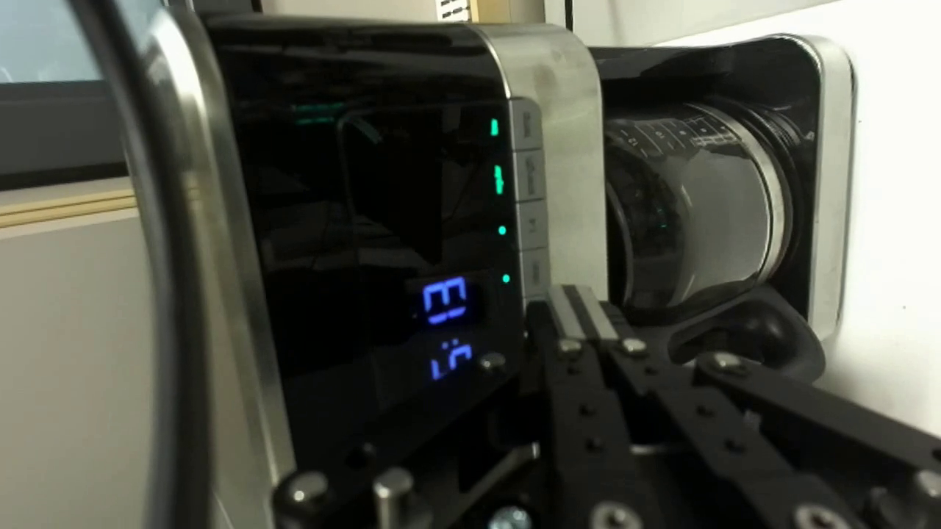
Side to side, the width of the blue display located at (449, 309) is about 1.5 cm.
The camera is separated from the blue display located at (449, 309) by 16.8 cm.
